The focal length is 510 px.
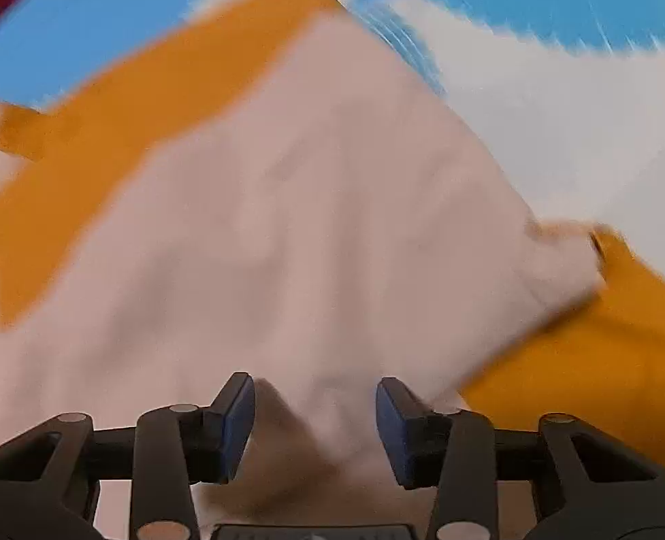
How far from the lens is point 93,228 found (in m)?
0.201

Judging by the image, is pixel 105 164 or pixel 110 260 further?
pixel 105 164

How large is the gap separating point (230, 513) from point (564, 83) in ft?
0.763

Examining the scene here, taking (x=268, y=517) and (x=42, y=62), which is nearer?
(x=268, y=517)

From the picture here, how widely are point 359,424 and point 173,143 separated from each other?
0.137 metres

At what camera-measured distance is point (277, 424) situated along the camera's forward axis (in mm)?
156

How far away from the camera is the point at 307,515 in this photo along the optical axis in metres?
0.141

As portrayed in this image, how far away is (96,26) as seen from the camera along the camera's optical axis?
1.260 ft

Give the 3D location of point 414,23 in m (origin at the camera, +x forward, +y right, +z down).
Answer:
(0.266, 0.048, -0.141)

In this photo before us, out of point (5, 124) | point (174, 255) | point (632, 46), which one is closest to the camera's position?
point (174, 255)

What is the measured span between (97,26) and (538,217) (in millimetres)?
399

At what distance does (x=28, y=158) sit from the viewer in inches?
10.49

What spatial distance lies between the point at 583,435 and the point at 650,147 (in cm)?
16.7

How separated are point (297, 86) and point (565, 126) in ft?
0.395

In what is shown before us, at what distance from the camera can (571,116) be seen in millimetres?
209

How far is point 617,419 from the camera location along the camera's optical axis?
135mm

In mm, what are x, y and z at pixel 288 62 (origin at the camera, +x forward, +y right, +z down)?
(207, -18, -89)

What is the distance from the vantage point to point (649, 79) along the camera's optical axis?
0.206 meters

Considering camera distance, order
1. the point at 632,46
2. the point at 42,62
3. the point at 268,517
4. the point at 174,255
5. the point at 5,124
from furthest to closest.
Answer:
the point at 42,62 > the point at 5,124 > the point at 632,46 > the point at 174,255 > the point at 268,517

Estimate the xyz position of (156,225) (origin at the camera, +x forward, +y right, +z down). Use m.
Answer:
(0.188, -0.067, -0.017)

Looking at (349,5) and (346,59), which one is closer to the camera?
(346,59)

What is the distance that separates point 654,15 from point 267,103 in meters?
0.229

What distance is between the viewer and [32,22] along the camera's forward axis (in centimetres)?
44.8
